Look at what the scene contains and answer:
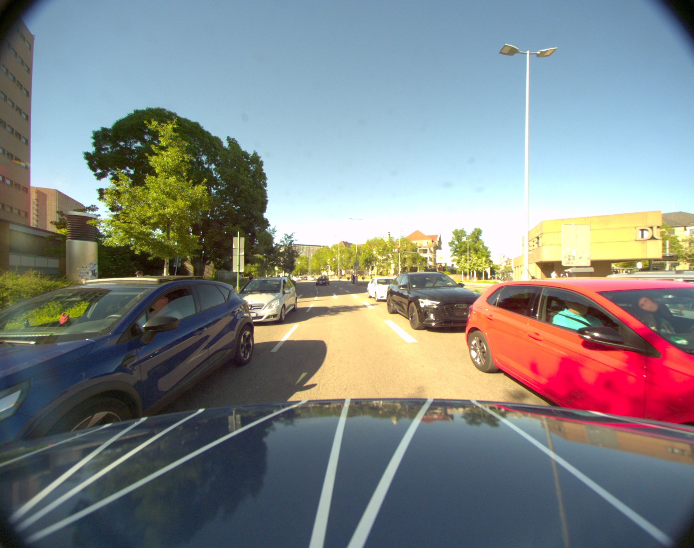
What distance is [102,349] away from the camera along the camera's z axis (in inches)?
80.6

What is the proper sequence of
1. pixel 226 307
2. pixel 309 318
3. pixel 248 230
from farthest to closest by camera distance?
pixel 248 230
pixel 309 318
pixel 226 307

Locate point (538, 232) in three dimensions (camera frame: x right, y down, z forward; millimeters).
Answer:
(23836, -5588, 30624)

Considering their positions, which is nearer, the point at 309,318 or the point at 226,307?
the point at 226,307

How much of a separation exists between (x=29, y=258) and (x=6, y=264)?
260cm

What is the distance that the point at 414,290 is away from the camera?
744 centimetres

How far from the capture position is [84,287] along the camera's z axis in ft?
35.4

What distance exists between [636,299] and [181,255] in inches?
377

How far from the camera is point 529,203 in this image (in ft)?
37.9

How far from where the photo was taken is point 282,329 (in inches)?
311

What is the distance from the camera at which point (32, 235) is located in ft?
58.0

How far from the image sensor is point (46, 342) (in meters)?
2.35

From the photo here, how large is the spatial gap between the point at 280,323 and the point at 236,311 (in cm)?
400

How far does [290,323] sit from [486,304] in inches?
270

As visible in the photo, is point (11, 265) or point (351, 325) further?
point (11, 265)

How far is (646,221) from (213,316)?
3821 cm

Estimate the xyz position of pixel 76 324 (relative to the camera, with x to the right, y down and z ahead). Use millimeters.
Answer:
(-3419, 605, 3067)

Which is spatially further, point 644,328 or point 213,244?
point 213,244

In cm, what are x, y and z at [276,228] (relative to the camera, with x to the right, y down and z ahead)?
(-581, -394, 1977)

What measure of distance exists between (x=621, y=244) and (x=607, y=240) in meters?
1.09

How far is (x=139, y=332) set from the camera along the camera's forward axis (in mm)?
2534

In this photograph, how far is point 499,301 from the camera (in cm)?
357

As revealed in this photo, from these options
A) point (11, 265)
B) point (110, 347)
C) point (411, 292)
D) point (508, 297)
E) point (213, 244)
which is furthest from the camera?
point (213, 244)
